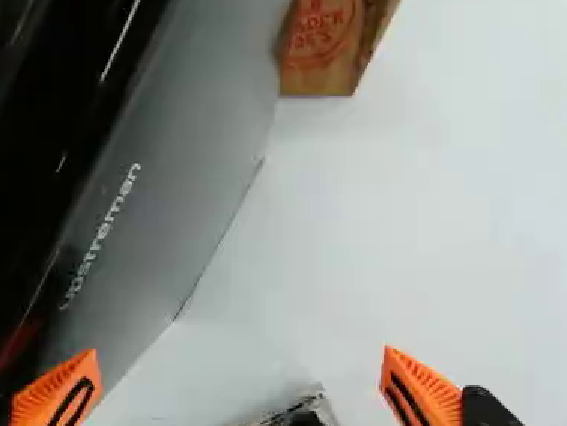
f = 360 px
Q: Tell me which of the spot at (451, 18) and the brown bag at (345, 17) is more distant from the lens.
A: the spot at (451, 18)
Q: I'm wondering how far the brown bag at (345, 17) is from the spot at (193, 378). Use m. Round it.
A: 0.85 m
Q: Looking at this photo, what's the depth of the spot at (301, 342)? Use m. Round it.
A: 0.87 m
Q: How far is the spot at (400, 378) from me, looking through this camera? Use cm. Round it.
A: 16 cm
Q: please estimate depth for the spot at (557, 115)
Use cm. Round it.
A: 100 cm
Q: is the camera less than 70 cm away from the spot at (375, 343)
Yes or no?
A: no
